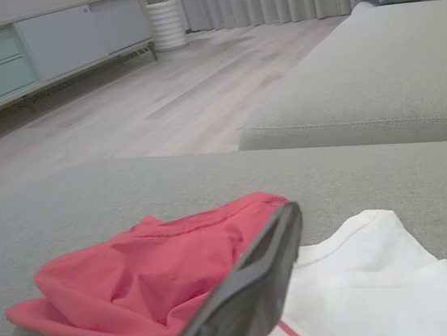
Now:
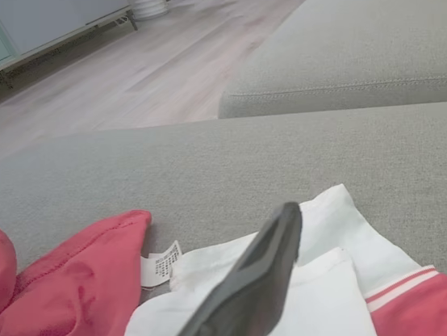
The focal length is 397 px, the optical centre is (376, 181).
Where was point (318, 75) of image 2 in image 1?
[334, 112]
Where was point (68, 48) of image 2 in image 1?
[91, 76]
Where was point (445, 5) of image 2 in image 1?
out of view
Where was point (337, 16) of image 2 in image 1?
[352, 57]
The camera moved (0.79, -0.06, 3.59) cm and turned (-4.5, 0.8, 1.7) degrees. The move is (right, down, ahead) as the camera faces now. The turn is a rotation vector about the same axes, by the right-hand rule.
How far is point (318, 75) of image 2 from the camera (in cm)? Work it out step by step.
Match in image 1: (334, 112)
Lens distortion: small
Corrected for the turn = (334, 112) rotated by (4.5, -0.8, -1.7) degrees = (325, 81)
Parallax in x = 325 - 318 = 7 px, too small to triangulate
Depth by eye ~ 64.1 cm
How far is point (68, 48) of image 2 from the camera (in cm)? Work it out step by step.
Match in image 1: (91, 76)
Lens distortion: too large to triangulate
Depth by eye ~ 265.5 cm
